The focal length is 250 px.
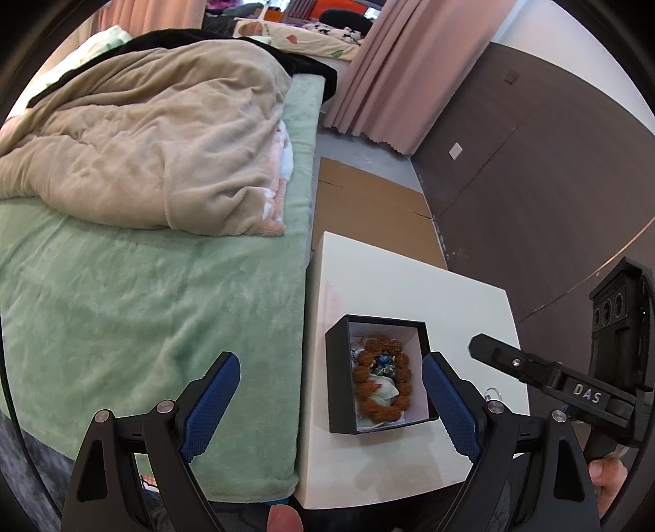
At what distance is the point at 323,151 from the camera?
4.343 feet

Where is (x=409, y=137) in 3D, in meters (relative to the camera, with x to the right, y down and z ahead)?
(0.545, -1.002, 1.448)

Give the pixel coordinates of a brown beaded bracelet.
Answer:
(362,370)

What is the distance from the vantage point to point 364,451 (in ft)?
0.770

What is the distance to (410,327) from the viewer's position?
0.915ft

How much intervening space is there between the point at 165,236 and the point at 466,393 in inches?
13.48

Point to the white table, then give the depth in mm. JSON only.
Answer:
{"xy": [389, 287], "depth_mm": 366}

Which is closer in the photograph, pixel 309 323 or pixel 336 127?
pixel 309 323

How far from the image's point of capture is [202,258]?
0.932 feet

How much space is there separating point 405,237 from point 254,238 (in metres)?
0.983

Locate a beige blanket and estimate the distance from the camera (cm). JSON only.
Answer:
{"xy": [156, 135], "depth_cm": 26.8}

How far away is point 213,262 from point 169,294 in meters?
0.068

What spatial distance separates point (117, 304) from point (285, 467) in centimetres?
25.7

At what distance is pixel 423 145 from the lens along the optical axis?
1.526 metres

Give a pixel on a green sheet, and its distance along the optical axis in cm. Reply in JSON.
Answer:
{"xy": [143, 307], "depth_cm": 22.6}

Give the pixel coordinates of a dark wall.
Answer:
[532, 164]

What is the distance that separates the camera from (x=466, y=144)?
1094 mm

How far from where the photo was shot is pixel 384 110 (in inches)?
51.21

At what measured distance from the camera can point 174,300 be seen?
9.68 inches

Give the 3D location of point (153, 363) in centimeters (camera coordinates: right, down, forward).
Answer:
(-18.0, 8.0, 20.3)

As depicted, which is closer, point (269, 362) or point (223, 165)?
point (269, 362)

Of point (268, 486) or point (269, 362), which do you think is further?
point (269, 362)

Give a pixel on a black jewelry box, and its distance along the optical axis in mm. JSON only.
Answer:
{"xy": [340, 393], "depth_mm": 229}
